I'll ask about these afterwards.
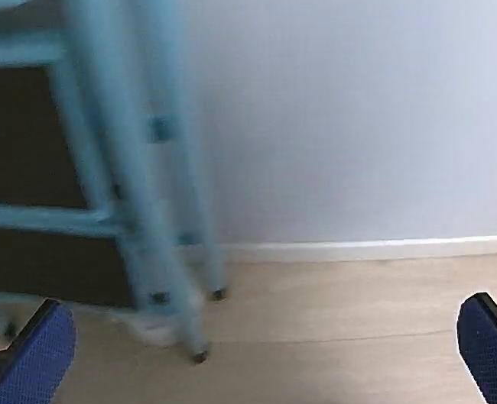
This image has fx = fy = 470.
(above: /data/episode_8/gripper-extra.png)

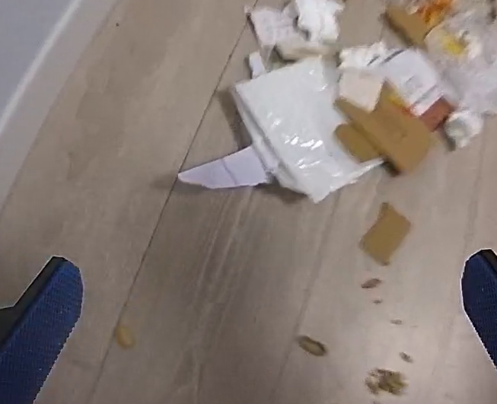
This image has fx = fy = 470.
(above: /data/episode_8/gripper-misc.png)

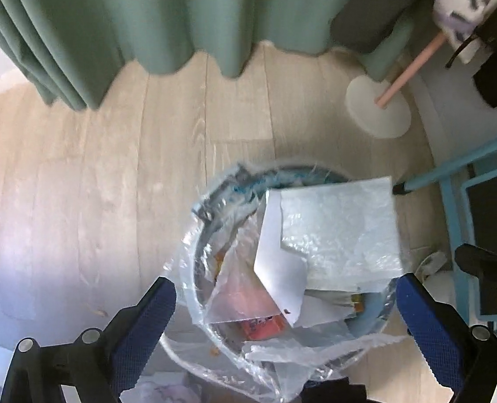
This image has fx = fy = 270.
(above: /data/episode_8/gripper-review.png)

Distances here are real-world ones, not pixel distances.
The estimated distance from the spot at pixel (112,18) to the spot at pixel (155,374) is 78.5 cm.
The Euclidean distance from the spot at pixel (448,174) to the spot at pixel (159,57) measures 72.4 cm.
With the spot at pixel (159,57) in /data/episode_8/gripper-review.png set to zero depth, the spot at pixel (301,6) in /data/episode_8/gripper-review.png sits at -7.7 cm.
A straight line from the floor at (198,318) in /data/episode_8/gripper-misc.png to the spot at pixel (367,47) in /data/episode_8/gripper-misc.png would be 36.6 cm long.
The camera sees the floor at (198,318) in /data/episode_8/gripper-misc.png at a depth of 44.9 cm.
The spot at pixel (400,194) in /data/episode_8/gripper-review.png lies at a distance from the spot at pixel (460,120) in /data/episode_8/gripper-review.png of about 26.8 cm.
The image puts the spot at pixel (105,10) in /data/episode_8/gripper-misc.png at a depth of 49.9 cm.
